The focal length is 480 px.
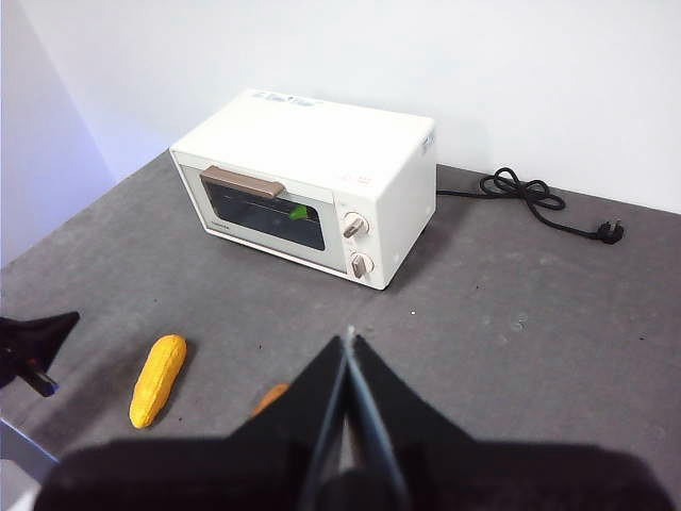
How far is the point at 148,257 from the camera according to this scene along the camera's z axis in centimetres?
86.2

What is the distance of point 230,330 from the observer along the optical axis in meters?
0.72

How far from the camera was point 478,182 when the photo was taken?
3.005 feet

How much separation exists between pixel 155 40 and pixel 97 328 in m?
0.69

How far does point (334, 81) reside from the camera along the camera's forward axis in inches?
36.98

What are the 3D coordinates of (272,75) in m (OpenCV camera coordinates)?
(-0.159, -0.373, 1.000)

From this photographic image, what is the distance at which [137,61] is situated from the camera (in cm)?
117.6

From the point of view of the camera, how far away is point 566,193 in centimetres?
86.7

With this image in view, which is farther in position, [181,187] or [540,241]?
[181,187]

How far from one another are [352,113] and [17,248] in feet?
4.32

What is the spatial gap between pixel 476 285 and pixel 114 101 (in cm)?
114.9

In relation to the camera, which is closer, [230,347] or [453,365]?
[453,365]

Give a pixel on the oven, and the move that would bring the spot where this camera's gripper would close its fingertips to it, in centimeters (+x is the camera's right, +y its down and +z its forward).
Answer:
(319, 138), offset (-4.3, -19.5, 56.9)

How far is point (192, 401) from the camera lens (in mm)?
647

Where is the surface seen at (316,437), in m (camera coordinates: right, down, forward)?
(-0.005, 0.031, 0.080)

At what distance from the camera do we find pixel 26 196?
4.824 feet

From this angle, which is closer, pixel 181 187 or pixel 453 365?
pixel 453 365

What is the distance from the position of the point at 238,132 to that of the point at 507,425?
55.8cm
